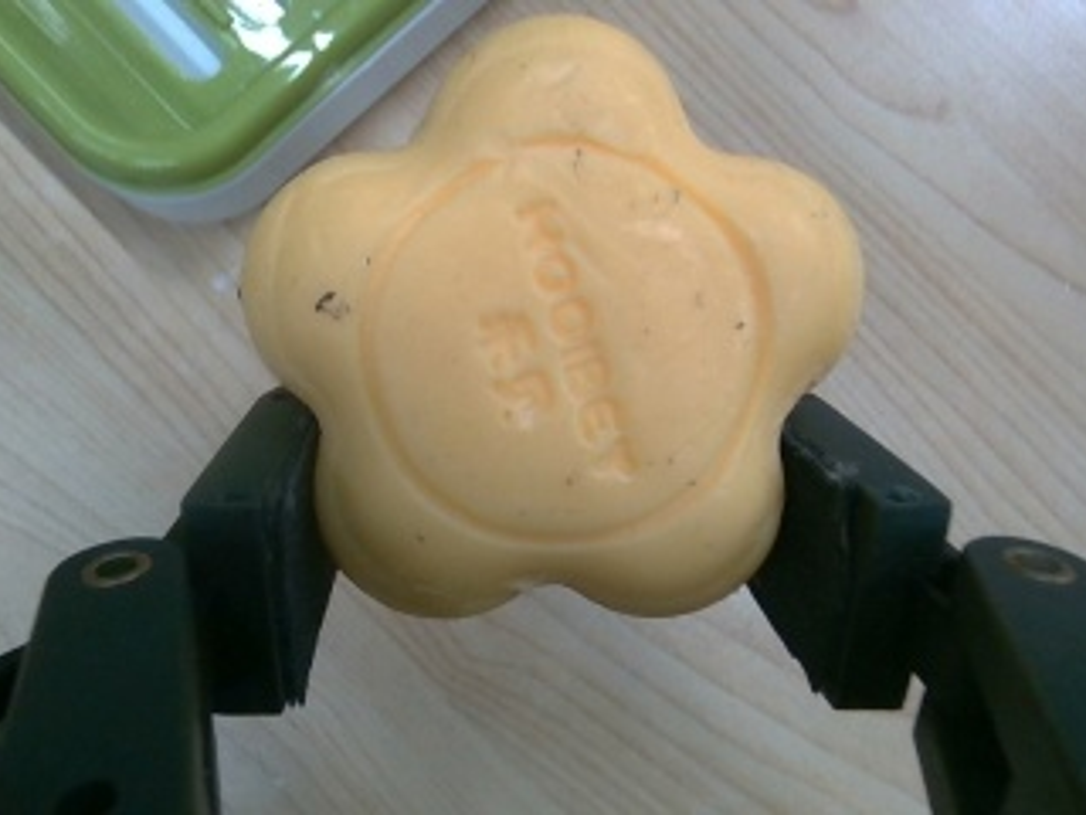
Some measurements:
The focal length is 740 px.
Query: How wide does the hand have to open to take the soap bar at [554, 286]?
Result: Close to 59 mm.
